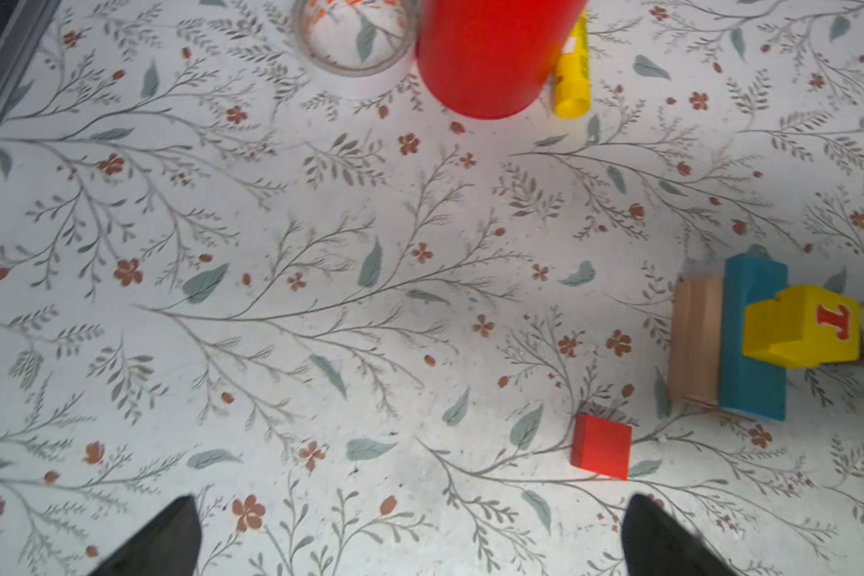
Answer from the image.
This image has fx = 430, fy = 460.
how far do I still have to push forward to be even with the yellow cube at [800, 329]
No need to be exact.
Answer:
5 in
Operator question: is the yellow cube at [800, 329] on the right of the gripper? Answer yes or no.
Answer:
Yes
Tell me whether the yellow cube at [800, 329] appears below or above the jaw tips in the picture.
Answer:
Above
